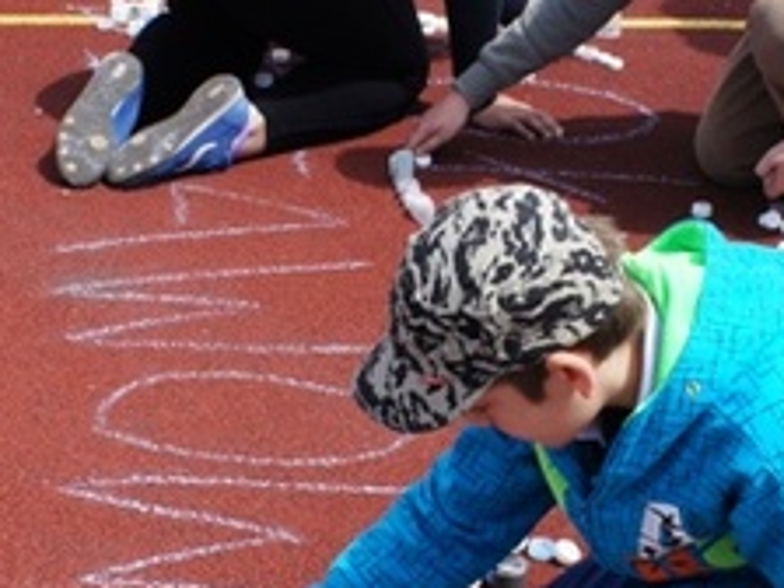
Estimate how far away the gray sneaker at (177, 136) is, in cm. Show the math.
Edge pixels: (108, 183), (242, 83)
Real span parallel to the image plane ≈ 37.7 cm
Span in the image = sqrt((242 - 108)^2 + (183 - 83)^2) = 167 px
Focal length ≈ 2010 px
Depth = focal length * real span / span in the image = 2010 * 37.7 / 167 = 453.8 cm
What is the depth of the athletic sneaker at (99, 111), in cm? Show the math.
Edge pixels: (139, 60), (62, 180)
Real span parallel to the image plane ≈ 32.6 cm
Span in the image = sqrt((139 - 62)^2 + (180 - 60)^2) = 143 px
Depth = focal length * real span / span in the image = 2010 * 32.6 / 143 = 458.2 cm
